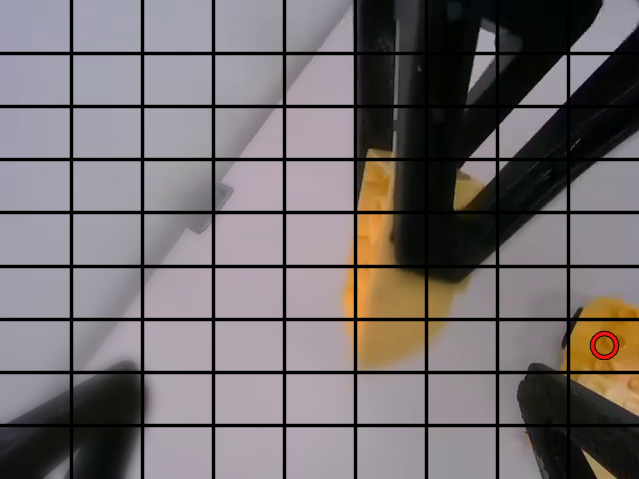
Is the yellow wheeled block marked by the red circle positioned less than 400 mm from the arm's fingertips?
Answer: yes
